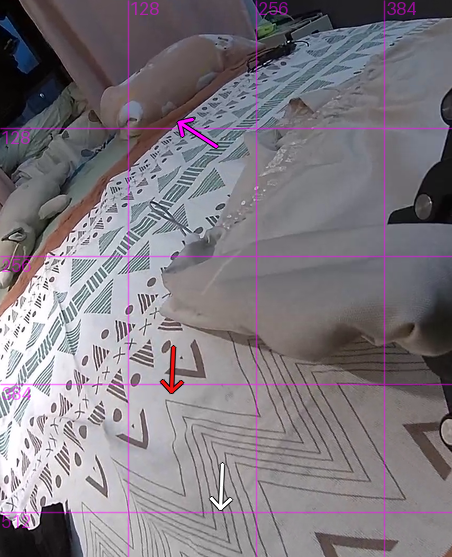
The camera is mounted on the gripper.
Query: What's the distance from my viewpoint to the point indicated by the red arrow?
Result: The camera is 0.262 m from the point indicated by the red arrow.
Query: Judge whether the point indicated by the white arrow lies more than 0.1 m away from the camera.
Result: yes
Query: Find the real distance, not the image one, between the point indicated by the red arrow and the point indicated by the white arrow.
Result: They're about 0.110 m apart.
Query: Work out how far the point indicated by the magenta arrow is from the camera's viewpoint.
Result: Maybe 0.812 m.
